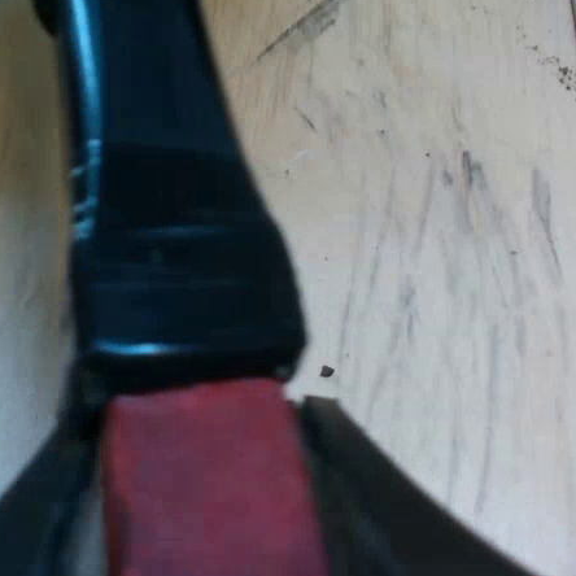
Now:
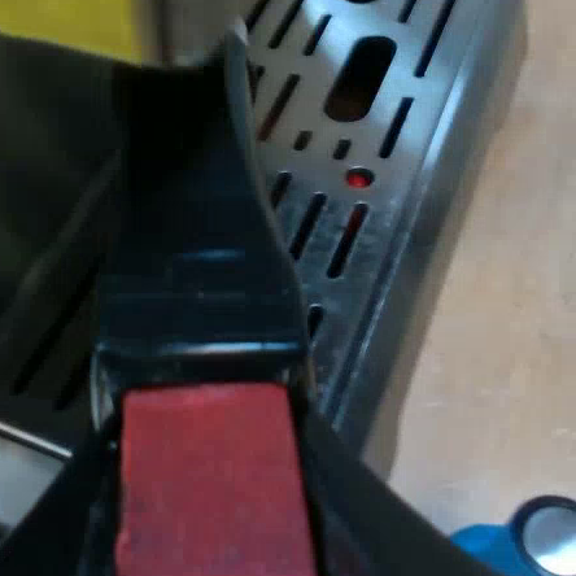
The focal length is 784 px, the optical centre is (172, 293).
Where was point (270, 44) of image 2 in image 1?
out of view
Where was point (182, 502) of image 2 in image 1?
moved
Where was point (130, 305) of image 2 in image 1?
moved
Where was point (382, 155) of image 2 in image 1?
out of view
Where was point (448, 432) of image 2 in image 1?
out of view
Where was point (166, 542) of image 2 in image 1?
moved
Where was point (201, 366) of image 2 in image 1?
moved
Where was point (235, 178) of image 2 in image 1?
moved
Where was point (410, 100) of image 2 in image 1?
out of view
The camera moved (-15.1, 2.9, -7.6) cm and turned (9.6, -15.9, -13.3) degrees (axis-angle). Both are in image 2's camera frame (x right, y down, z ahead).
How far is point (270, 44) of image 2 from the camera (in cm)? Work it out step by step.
Match in image 1: out of view, so can't triangulate
Depth by eye ≈ 34.8 cm
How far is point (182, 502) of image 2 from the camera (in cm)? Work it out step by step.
Match in image 1: it moved, so can't triangulate
Depth by eye ≈ 8.4 cm
